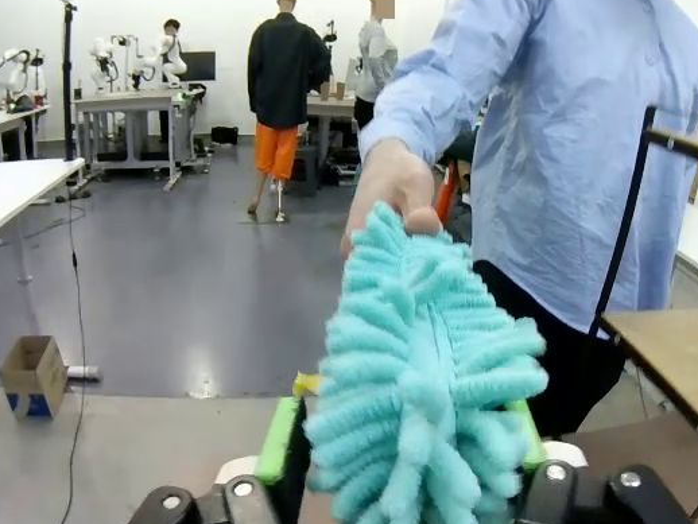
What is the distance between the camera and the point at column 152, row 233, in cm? About 304.6 cm.
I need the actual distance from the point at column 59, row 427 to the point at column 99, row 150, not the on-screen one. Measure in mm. About 3615 mm.
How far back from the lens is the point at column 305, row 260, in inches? About 111.7 in.
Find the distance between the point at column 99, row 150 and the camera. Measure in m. About 4.321 m.
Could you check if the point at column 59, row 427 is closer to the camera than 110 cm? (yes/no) No.
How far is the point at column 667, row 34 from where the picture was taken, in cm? About 58.8 cm.
